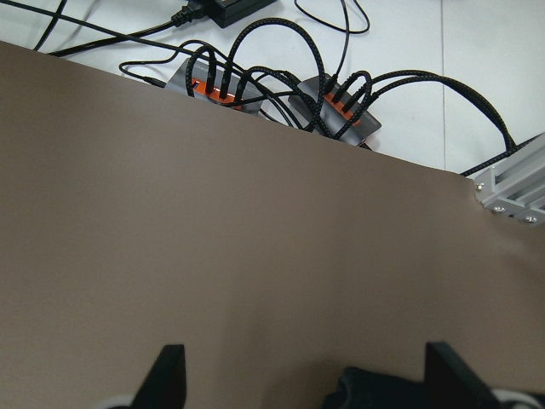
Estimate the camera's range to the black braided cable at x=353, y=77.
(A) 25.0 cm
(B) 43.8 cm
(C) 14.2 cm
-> (B)
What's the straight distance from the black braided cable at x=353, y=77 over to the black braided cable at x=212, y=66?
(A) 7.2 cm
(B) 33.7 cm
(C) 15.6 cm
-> (C)
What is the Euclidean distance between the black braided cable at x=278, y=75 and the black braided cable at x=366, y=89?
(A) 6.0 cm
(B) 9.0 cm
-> (B)
